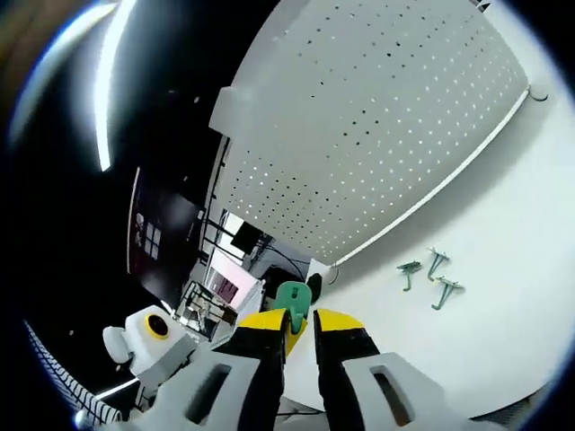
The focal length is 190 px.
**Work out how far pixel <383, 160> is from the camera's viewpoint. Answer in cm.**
28.8 centimeters

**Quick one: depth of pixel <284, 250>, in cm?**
243.5 centimeters

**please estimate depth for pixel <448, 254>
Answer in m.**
0.212 meters

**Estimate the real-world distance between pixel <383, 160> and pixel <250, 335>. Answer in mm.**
312 millimeters

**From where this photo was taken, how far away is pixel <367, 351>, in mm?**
60 millimeters

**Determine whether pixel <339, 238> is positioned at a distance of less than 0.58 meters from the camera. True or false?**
true

